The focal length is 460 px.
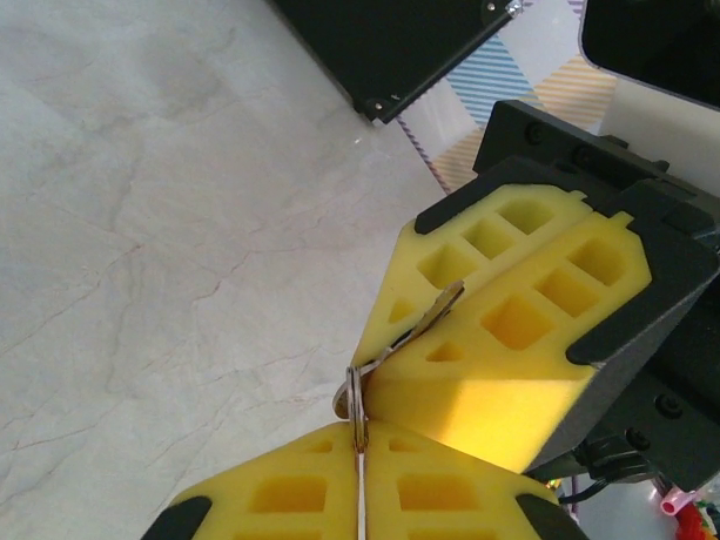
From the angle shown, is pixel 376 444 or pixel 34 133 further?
pixel 34 133

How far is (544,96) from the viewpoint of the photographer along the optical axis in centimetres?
63.1

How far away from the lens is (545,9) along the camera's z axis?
596 millimetres

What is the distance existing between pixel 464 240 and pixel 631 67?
5.6 centimetres

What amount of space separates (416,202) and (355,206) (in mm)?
134

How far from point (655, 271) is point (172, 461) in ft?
0.751

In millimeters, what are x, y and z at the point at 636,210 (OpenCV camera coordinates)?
(59, -13, 99)

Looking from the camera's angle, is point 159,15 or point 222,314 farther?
point 159,15

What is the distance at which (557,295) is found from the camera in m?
0.092

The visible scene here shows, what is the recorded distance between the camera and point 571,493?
0.494 metres

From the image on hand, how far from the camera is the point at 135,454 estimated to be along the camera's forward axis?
0.219m

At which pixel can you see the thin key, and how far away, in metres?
[428, 323], 0.086 metres

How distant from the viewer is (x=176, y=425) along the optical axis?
0.240 metres

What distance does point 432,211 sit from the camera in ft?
0.348

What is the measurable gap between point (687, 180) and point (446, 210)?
0.069 meters

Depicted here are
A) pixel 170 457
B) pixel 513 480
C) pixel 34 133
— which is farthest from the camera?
pixel 34 133

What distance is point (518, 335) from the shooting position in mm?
89

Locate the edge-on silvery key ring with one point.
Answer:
(355, 396)

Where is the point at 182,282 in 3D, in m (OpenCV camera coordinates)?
(-0.109, 0.008, 0.283)
